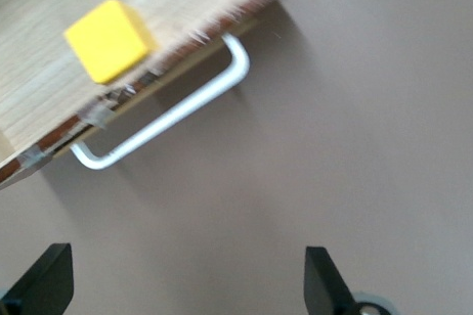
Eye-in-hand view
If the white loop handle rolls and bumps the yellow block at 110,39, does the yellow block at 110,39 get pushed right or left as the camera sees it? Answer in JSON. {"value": "left"}
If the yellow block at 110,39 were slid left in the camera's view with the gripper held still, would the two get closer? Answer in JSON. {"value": "no"}
